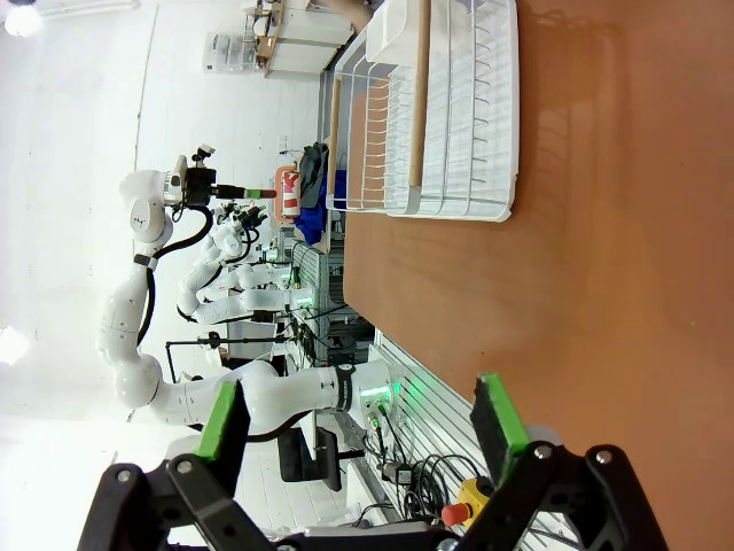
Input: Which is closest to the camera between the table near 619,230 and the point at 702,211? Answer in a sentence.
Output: Comparing how far the table near 619,230 and the point at 702,211 are from the camera, the nearer is the point at 702,211.
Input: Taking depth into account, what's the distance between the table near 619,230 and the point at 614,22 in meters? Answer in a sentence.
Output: The table near 619,230 and the point at 614,22 sit about 0.22 meters from each other.
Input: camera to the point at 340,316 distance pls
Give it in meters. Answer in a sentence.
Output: The distance from the camera to the point at 340,316 is 2.12 meters.
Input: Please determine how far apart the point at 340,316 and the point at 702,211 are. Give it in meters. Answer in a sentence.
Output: Taking depth into account, the point at 340,316 and the point at 702,211 are 1.92 meters apart.
